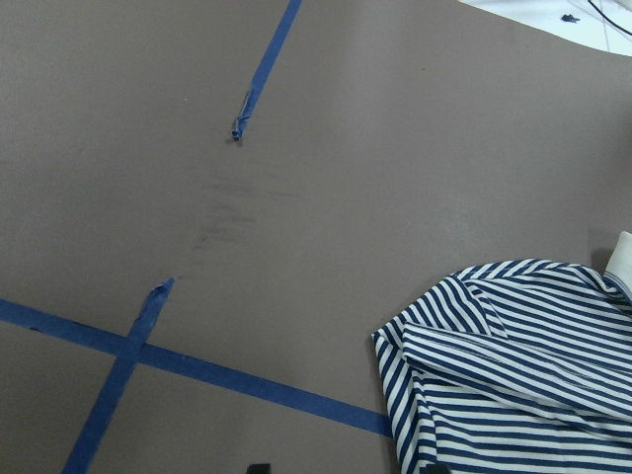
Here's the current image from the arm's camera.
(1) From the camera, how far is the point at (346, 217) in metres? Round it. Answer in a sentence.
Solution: The point at (346, 217) has a depth from the camera of 0.30 meters.
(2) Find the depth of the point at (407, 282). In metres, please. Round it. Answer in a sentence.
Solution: Seen from the camera, the point at (407, 282) lies at a depth of 0.28 meters.
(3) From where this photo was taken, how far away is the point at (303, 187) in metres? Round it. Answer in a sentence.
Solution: The point at (303, 187) appears at a camera distance of 0.30 meters.
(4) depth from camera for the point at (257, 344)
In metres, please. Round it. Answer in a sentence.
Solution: The point at (257, 344) lies at roughly 0.25 meters from the camera.
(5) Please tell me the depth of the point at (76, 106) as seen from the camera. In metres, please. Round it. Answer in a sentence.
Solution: Seen from the camera, the point at (76, 106) lies at a depth of 0.30 meters.
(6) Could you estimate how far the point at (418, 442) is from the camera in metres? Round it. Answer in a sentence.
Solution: The point at (418, 442) lies at roughly 0.23 meters from the camera.
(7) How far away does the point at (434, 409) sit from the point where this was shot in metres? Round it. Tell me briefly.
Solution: The scene depth at the point at (434, 409) is 0.24 meters.
